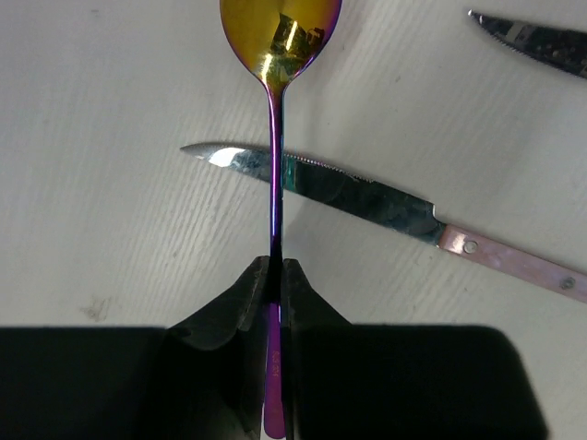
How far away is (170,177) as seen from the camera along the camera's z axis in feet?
0.539

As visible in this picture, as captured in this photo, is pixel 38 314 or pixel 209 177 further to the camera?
pixel 38 314

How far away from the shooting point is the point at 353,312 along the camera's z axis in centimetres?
17.5

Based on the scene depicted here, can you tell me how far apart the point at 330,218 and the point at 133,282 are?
0.104 meters

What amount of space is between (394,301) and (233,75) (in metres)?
0.125

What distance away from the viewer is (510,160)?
0.495 ft

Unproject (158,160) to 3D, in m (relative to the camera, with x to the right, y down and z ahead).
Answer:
(-0.061, -0.027, 0.163)

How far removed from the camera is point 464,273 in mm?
165

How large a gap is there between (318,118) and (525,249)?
0.356 ft

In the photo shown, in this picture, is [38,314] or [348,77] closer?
[348,77]

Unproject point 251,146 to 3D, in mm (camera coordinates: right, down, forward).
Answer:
(-18, -32, 158)

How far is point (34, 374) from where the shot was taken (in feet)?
0.103

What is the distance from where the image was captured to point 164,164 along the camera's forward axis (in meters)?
0.163

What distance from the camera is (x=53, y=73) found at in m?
0.156

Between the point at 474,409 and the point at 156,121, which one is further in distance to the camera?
the point at 156,121

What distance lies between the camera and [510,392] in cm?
3.1

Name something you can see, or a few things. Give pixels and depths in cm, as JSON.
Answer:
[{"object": "pink-handled knife", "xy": [368, 196], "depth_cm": 15.7}, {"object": "iridescent gold-purple spoon", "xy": [281, 36], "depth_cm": 11.8}]

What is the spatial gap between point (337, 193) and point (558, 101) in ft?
0.311
